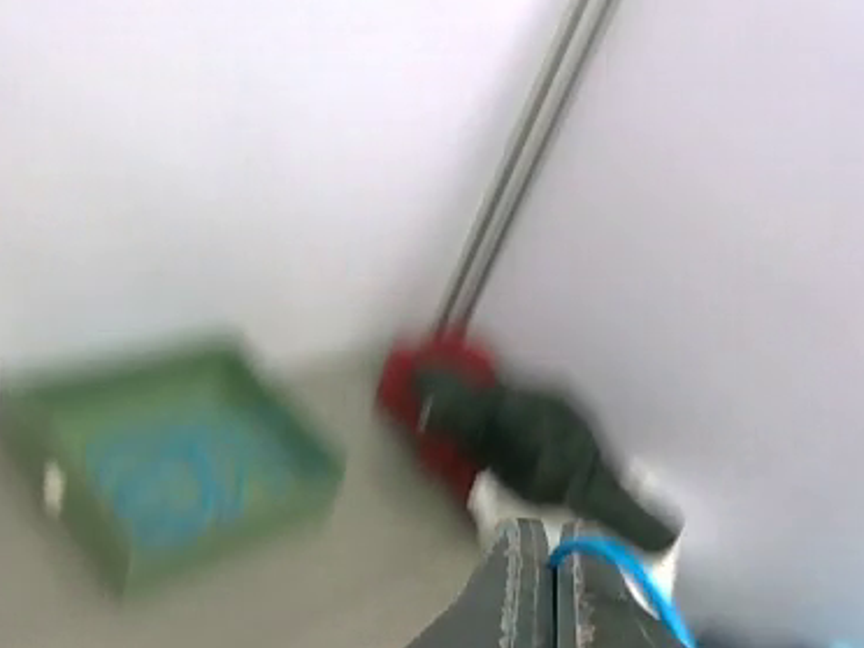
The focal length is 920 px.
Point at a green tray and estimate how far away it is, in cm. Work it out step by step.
Position in the image: (168, 458)
Edges: (39, 498), (282, 397)
Span in pixels = √((282 − 39)² + (498 − 397)²) = 263 px
Real span ≈ 20.9 cm
Distance from the camera = focal length × real span / span in pixels = 920 × 20.9 / 263 = 73.1 cm
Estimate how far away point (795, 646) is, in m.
0.699
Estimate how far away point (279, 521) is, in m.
0.723
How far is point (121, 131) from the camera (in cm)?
60.5
